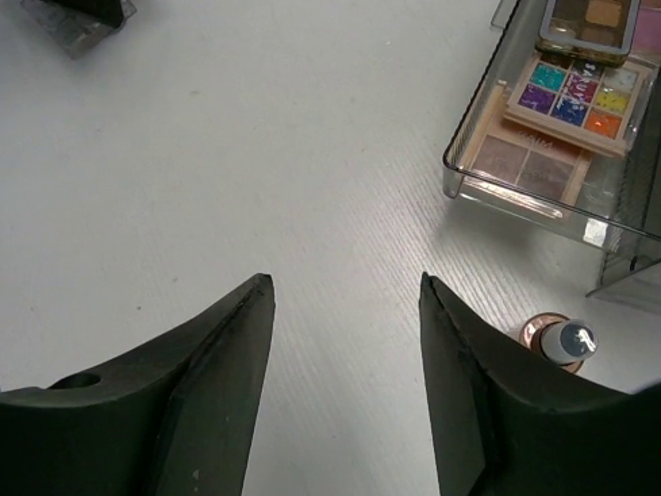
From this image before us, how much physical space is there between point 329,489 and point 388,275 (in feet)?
0.452

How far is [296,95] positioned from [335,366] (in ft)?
0.654

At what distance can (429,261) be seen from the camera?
0.352 m

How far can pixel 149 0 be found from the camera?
434mm

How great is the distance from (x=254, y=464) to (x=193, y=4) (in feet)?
1.145

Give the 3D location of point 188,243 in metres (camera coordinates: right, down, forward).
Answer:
(-0.099, -0.003, 0.377)

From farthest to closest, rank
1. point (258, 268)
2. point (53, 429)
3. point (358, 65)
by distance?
point (358, 65) → point (258, 268) → point (53, 429)

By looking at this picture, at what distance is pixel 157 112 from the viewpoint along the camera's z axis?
0.407 meters

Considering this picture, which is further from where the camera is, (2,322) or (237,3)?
(237,3)

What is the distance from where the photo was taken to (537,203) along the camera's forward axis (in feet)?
0.946

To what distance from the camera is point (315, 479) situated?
1.080ft

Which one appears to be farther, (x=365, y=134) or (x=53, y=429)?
(x=365, y=134)

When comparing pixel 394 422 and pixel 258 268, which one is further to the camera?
pixel 258 268

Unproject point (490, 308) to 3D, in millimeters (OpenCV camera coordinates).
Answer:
(104, 39, 339)

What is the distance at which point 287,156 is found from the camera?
1.259 feet

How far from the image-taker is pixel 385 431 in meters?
0.330

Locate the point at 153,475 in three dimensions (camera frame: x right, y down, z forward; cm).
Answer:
(-2.3, 2.9, 7.1)

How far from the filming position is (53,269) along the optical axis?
1.267 feet

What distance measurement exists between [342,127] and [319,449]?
0.718 feet

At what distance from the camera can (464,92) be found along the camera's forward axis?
378 millimetres

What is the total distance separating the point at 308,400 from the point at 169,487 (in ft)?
0.893

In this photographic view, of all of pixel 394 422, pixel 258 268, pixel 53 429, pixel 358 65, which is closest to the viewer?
pixel 53 429

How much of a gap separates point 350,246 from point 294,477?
0.491ft
